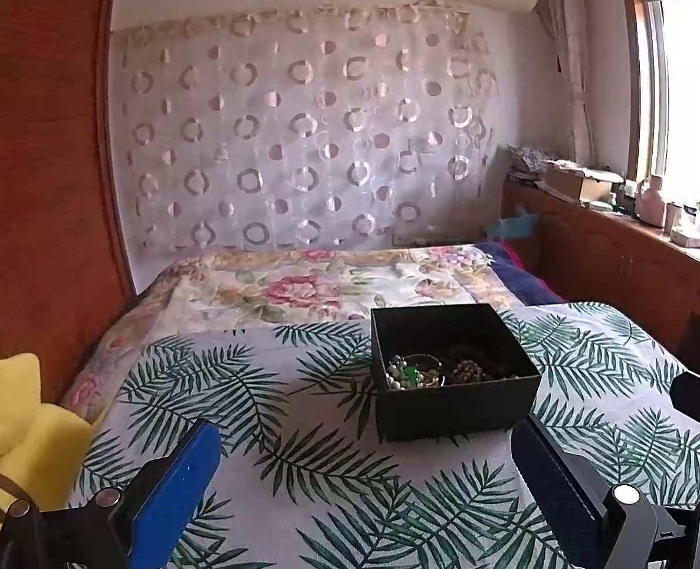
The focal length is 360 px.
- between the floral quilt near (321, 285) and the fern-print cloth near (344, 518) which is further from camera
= floral quilt
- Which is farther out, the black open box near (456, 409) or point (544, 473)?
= black open box near (456, 409)
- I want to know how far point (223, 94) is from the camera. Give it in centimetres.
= 178.6
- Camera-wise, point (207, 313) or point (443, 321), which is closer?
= point (443, 321)
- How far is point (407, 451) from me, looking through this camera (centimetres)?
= 26.1
